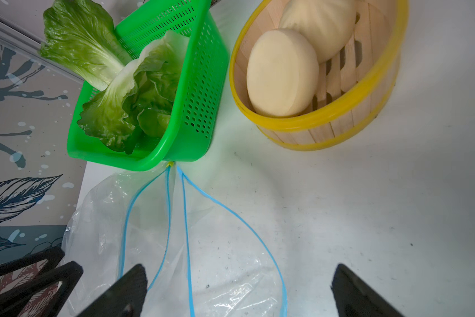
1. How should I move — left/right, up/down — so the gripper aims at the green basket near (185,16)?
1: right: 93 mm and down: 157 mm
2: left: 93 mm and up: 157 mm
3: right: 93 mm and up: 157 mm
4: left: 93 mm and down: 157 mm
2
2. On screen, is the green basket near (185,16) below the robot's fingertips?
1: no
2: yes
1
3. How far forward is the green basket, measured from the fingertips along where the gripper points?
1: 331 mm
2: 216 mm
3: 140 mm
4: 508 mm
1
